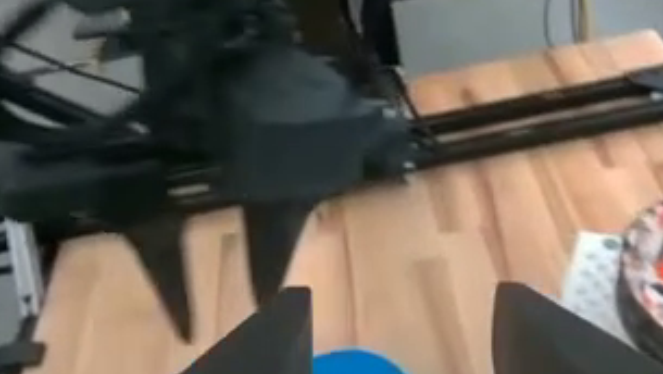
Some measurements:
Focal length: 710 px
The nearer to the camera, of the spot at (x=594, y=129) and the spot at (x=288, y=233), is the spot at (x=288, y=233).
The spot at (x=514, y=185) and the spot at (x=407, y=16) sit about 86.1 inches from each other.
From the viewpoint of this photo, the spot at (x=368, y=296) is 26.5 inches away.
